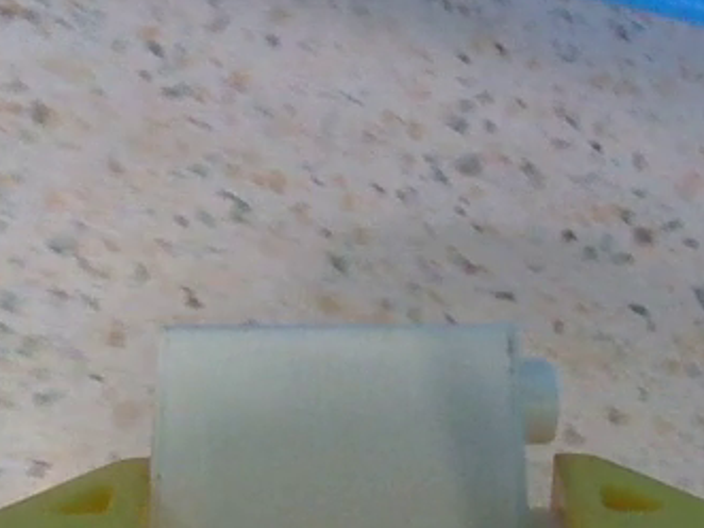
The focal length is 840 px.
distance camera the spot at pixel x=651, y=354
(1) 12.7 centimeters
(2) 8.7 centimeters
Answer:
1
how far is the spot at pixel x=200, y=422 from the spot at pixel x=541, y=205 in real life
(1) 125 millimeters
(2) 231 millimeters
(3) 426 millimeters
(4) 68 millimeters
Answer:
4
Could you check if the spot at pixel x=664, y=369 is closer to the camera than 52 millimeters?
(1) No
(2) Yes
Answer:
1
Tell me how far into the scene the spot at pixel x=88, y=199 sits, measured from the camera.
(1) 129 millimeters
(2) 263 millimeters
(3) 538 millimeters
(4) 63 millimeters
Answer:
1
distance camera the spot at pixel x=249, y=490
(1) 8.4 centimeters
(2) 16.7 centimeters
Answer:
1
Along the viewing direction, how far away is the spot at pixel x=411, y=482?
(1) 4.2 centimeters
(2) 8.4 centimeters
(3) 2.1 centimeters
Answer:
2
